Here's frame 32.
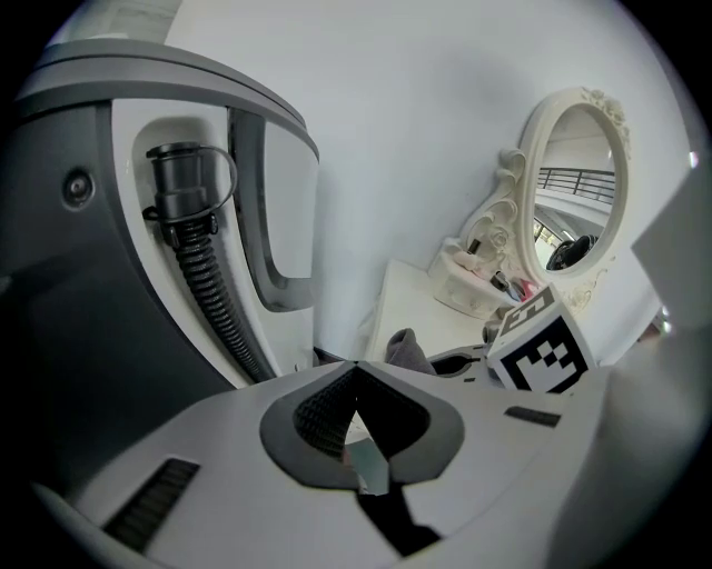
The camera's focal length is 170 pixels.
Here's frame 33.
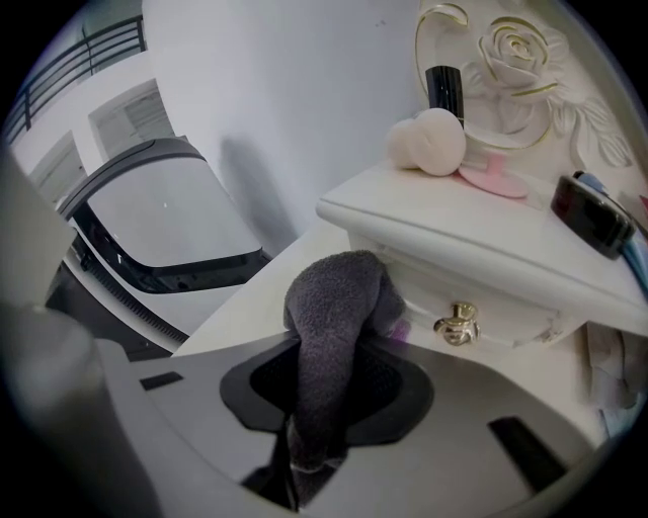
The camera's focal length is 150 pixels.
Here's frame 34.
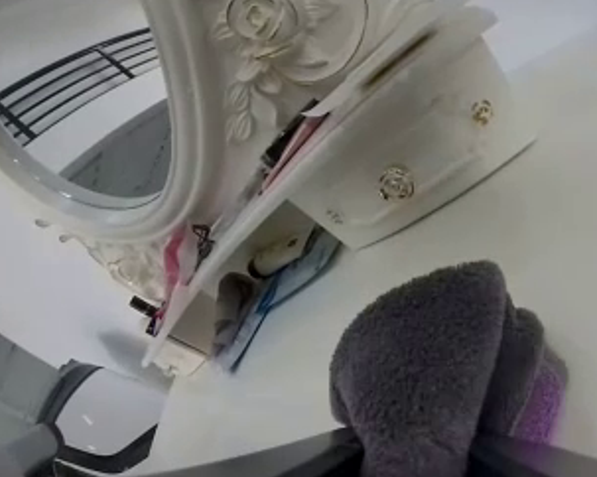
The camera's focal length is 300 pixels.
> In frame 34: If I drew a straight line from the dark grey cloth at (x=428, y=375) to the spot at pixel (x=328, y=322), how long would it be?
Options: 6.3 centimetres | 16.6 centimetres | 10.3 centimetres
16.6 centimetres
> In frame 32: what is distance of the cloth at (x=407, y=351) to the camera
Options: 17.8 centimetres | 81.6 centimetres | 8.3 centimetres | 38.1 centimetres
17.8 centimetres
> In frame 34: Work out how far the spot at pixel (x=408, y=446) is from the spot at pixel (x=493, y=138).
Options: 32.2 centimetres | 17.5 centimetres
17.5 centimetres
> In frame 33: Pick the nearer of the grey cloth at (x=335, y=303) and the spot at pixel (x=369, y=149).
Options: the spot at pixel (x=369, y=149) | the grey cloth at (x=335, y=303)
the grey cloth at (x=335, y=303)
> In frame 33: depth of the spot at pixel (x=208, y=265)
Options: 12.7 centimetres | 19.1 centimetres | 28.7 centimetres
28.7 centimetres
